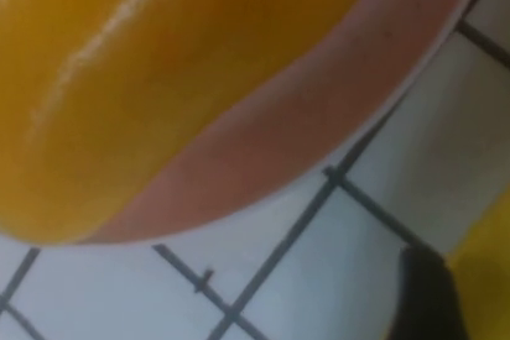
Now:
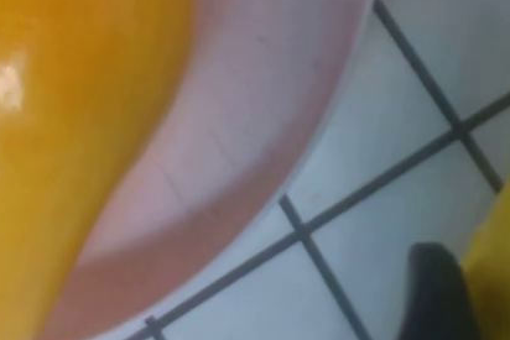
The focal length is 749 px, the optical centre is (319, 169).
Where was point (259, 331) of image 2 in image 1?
[102, 288]
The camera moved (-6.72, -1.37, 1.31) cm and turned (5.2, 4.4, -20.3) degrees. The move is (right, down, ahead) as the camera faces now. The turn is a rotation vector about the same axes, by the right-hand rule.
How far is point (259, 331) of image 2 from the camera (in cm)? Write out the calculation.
In image 1: (102, 288)
Lens distortion: small
With the camera's turn undone = (102, 288) rotated by (-5.2, -4.4, 20.3) degrees = (-6, 264)
Parallax in x = -6 - 259 = -265 px
Pixels from centre = -6 - 319 = -325 px
Depth = (focal length * move right - pixels from centre * move ahead) / parallax = (749 * (-6.72) - (-325) * 1.31) / (-265) = (-5033.28 - (-425.75)) / (-265) = -4607.53 / (-265) = 17.4 cm
